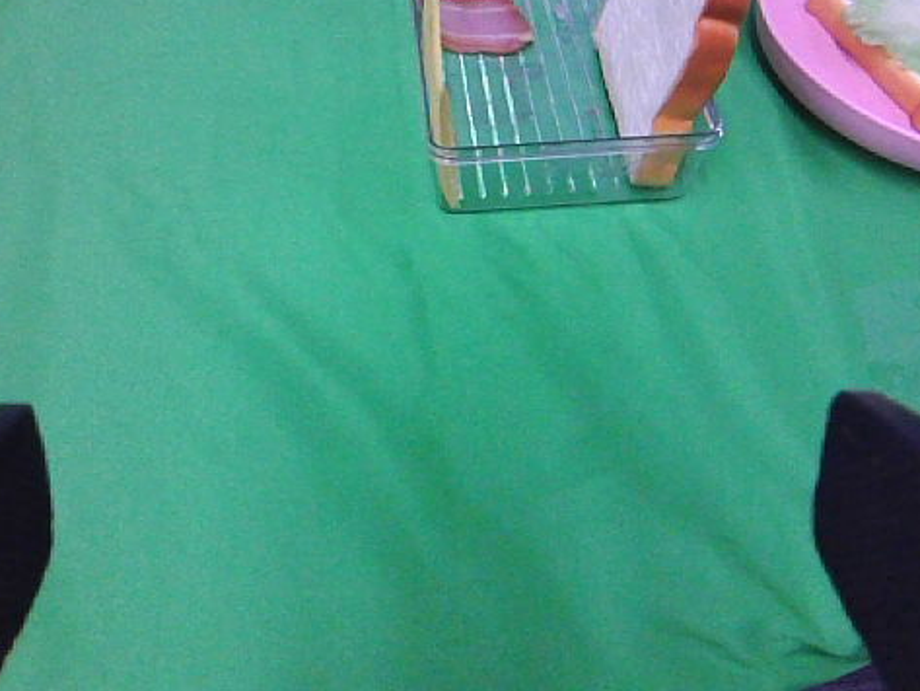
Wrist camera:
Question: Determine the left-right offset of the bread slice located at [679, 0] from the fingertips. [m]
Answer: Right by 0.112 meters.

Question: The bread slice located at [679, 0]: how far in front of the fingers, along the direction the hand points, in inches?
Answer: 12.6 inches.

